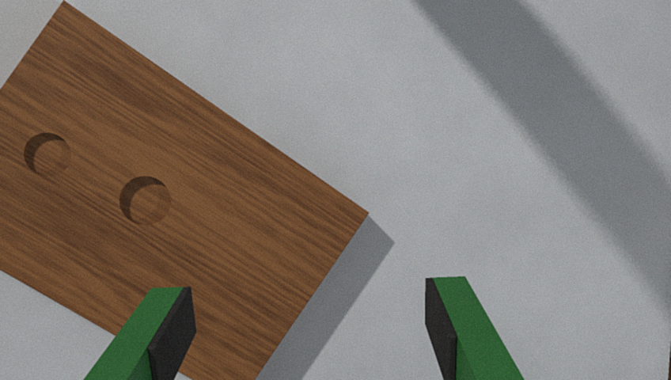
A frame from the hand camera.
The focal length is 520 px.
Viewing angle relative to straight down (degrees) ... 11
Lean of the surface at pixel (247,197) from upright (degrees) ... 90
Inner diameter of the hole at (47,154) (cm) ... 2
